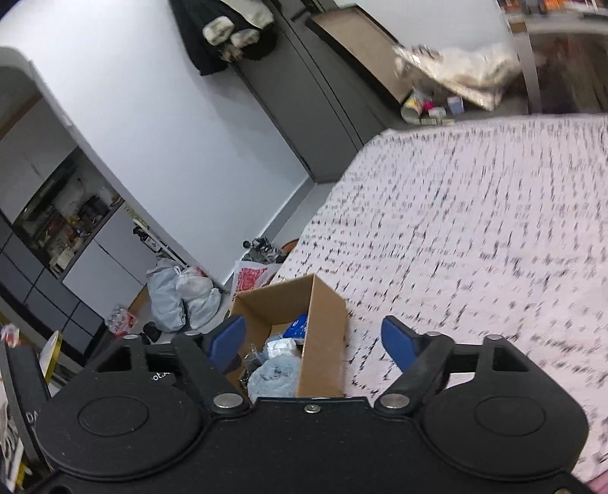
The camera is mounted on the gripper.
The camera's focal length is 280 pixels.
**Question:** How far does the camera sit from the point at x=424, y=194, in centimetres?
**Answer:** Maybe 48.1 centimetres.

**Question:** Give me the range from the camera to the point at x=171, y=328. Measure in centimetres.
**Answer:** It's roughly 140.7 centimetres from the lens.

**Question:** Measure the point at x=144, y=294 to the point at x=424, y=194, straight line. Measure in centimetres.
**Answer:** I get 239.5 centimetres.

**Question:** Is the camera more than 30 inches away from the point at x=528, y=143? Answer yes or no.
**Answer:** No.

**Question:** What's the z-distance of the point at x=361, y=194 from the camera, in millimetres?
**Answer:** Depth: 588 millimetres.

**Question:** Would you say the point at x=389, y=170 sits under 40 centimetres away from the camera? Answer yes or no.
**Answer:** No.

